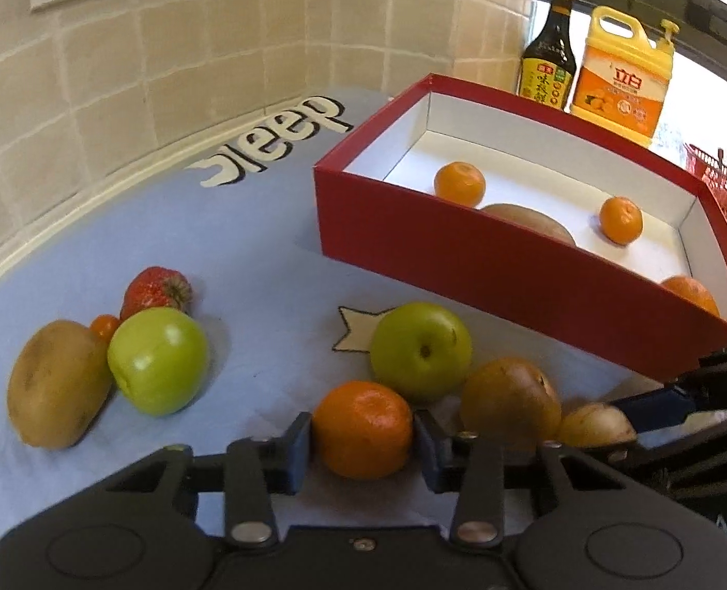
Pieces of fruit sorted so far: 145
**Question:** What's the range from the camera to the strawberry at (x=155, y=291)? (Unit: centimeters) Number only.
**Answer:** 17.9

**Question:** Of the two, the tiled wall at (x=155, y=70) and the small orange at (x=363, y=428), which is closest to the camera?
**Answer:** small orange

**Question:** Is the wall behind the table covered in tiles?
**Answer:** Yes, it is tiled.

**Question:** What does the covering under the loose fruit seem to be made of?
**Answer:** It seems to be made of fabric.

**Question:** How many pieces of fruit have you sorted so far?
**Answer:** I have sorted 145 pieces of fruit so far.

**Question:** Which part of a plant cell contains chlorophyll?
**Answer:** The chloroplast

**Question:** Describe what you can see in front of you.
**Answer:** A black gripper is at an orange fruit on a blue cloth, with green apples, a strawberry and other produce around it, and a red box with more produce inside behind them.

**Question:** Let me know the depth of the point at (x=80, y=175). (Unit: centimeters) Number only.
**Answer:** 26.0

